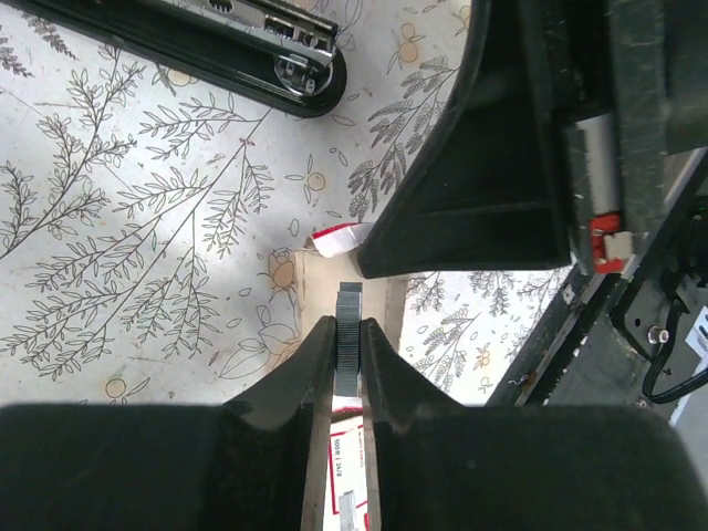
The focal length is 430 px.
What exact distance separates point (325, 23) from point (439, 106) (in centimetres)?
8.7

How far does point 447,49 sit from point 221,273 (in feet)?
0.57

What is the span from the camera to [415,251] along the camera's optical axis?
16.7 centimetres

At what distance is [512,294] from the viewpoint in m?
0.27

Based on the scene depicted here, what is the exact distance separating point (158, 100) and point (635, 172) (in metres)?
0.18

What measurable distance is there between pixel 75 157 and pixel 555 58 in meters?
0.18

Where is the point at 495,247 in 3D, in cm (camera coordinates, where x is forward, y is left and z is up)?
(15.6, -5.0, 0.9)

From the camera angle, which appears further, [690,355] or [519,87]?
[690,355]

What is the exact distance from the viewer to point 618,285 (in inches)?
12.02

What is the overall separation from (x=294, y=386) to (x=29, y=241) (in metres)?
0.15

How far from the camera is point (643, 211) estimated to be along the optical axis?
4.54 inches

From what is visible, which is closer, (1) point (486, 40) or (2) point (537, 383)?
(1) point (486, 40)

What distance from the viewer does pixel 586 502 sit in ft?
0.10

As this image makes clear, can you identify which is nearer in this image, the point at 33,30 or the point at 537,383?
the point at 33,30

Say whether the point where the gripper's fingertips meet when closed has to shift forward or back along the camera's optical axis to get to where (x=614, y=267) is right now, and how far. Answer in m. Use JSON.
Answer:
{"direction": "back", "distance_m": 0.019}

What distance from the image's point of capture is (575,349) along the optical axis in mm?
295

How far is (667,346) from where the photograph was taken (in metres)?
0.31

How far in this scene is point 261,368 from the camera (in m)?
0.21

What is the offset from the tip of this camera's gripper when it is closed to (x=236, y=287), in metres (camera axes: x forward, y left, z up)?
(0.056, 0.054, 0.011)

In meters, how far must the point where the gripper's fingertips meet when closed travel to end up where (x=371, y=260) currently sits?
0.03

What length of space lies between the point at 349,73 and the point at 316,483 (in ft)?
0.65

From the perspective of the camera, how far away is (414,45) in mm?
233

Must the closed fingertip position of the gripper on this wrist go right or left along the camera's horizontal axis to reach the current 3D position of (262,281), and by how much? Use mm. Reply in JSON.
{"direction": "left", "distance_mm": 42}

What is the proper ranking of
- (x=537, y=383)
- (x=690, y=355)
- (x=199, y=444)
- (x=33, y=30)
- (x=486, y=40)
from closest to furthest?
1. (x=199, y=444)
2. (x=486, y=40)
3. (x=33, y=30)
4. (x=537, y=383)
5. (x=690, y=355)

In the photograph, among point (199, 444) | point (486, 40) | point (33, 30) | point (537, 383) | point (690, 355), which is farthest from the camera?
point (690, 355)

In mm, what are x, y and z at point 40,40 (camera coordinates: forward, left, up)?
(170, 126, 92)

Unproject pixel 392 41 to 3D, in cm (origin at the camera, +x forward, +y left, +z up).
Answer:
(22.8, -1.9, 12.3)
